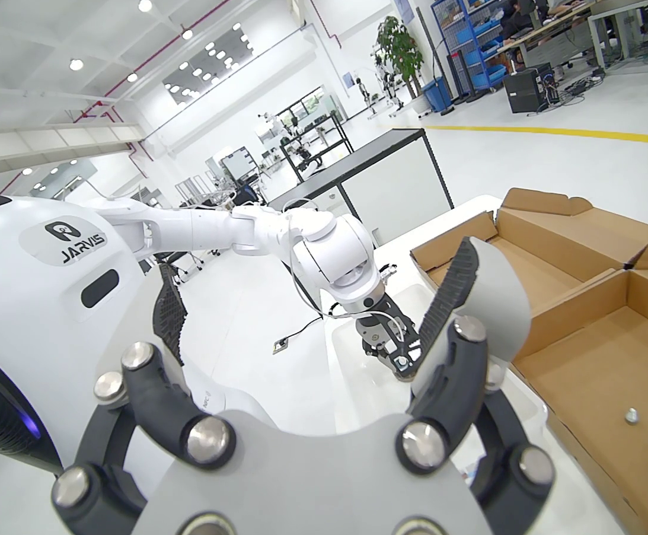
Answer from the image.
<question>Which is at a greater distance from the camera, pixel (121, 182) or pixel (584, 67)?</question>
<answer>pixel (121, 182)</answer>
<question>what is distance of pixel (551, 63) to the camera
Report lengths in metres.</question>
<answer>2.92</answer>
<question>What's the distance from my viewpoint to pixel (240, 69) in metres?</question>
<answer>5.55</answer>
<question>Tell me the distance from the viewpoint to pixel (233, 131). Report lengths in metres.</question>
<answer>5.96</answer>
